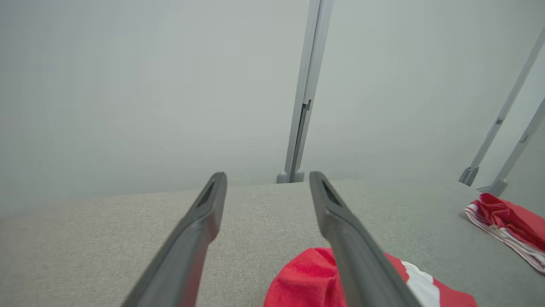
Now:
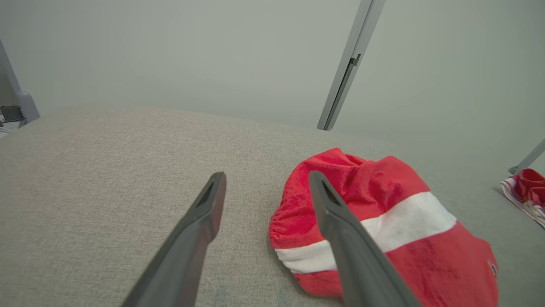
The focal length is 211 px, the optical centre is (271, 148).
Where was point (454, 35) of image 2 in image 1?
[388, 70]
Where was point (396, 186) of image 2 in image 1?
hidden
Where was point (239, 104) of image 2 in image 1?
[201, 166]
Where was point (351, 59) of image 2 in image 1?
[303, 104]
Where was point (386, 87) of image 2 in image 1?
[341, 123]
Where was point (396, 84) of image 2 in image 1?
[348, 119]
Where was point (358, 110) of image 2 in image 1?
[320, 148]
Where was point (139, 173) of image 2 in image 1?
out of view
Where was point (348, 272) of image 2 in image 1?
on the gripper
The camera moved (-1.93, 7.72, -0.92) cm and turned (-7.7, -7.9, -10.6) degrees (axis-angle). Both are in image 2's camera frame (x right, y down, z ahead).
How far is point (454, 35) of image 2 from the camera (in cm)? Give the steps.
In image 1: (388, 70)
Lens distortion: too large to triangulate
Depth by eye: about 61.2 cm
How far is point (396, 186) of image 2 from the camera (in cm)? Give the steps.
In image 1: hidden, so can't triangulate
Depth by eye: about 18.1 cm
